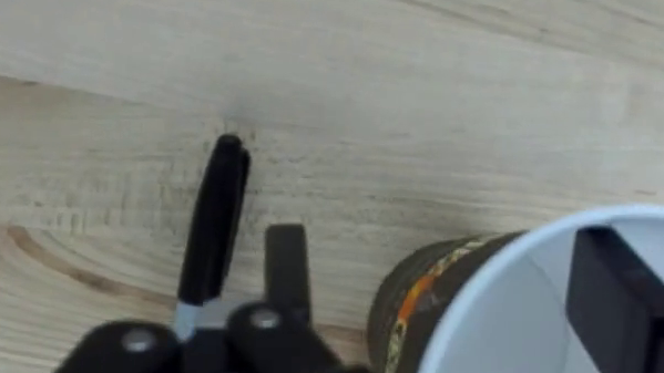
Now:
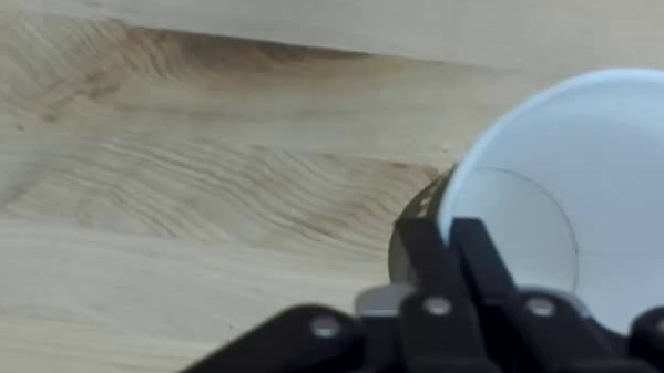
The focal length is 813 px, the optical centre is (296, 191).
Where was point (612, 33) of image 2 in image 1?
[263, 63]
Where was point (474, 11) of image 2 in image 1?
[81, 17]
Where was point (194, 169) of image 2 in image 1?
out of view
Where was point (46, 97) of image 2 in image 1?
out of view
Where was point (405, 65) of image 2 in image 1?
out of view
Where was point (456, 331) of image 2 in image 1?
on the gripper
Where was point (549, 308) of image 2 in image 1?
on the gripper
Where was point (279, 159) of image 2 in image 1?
out of view
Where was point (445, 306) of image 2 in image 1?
on the gripper
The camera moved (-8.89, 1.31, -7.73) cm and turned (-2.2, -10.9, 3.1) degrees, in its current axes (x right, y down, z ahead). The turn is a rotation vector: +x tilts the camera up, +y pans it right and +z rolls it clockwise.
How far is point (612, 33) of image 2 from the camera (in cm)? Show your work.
Match in image 1: (263, 63)
Lens distortion: small
Corrected for the turn = (263, 63) rotated by (2.2, 10.9, -3.1) degrees = (411, 27)
Parallax in x = 411 - 612 = -201 px
Pixels from centre = 411 - 296 = 115 px
Depth = (focal length × move right - pixels from centre × move ahead) / parallax = (813 × (-8.89) - 115 × (-7.73)) / (-201) = (-7227.57 - (-888.95)) / (-201) = -6338.62 / (-201) = 31.5 cm
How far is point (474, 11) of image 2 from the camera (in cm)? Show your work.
Match in image 1: (81, 17)
Lens distortion: small
Corrected for the turn = (81, 17) rotated by (2.2, 10.9, -3.1) degrees = (230, -2)
Parallax in x = 230 - 474 = -244 px
Pixels from centre = 230 - 296 = -66 px
Depth = (focal length × move right - pixels from centre × move ahead) / parallax = (813 × (-8.89) - (-66) × (-7.73)) / (-244) = (-7227.57 - 510.18) / (-244) = -7737.75 / (-244) = 31.7 cm
